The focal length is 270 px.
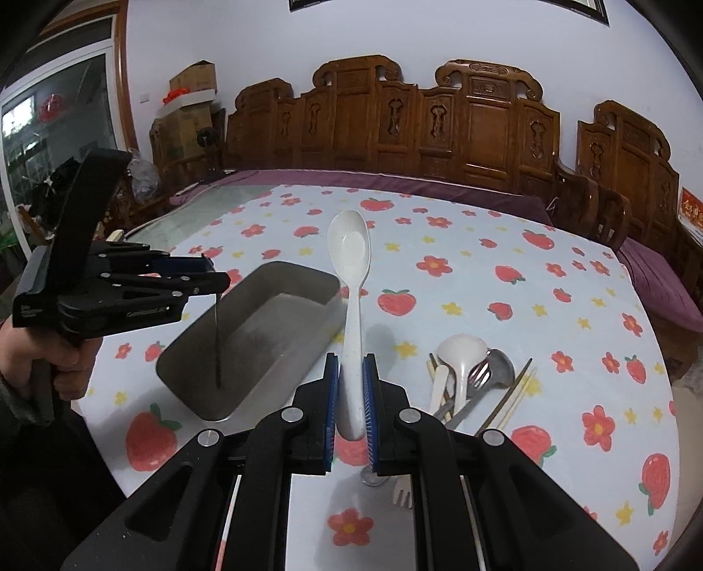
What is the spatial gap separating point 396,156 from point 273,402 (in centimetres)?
129.4

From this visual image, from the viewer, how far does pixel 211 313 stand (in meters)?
0.280

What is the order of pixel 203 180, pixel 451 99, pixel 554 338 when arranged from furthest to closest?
pixel 203 180
pixel 451 99
pixel 554 338

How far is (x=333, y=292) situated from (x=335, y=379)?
0.706 feet

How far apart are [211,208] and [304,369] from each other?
0.700 metres

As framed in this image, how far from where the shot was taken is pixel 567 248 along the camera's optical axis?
1.446 ft

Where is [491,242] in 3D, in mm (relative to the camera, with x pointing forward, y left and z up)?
(459, -269, 103)

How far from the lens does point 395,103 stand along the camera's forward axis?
1088 mm

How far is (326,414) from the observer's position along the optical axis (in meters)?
0.084

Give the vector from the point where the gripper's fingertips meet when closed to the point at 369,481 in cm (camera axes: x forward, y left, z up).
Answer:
(5.2, -1.5, -11.3)

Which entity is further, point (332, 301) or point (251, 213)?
point (251, 213)

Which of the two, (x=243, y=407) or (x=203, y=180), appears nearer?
(x=243, y=407)

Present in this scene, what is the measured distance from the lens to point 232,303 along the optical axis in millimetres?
308

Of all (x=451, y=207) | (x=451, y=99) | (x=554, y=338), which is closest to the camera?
(x=554, y=338)

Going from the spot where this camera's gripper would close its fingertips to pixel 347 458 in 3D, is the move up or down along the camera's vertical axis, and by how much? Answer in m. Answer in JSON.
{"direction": "down", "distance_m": 0.101}

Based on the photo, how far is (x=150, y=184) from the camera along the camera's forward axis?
1.390m

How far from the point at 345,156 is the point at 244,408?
141.7 cm

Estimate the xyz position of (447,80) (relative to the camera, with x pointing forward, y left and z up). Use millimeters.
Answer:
(917, -461, 1023)

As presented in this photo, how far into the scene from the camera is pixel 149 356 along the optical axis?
29.0 centimetres

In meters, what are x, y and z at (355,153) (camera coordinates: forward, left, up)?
(1.293, -0.028, 0.758)

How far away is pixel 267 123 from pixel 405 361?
5.844 feet

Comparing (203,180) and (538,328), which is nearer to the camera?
(538,328)

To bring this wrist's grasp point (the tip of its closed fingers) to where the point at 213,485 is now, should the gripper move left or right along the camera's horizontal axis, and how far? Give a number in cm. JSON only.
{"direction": "left", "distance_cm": 3.7}

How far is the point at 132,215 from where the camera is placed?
3.649ft

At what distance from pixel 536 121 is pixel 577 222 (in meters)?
0.646

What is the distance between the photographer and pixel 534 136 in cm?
84.4

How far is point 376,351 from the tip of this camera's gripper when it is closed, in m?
0.164
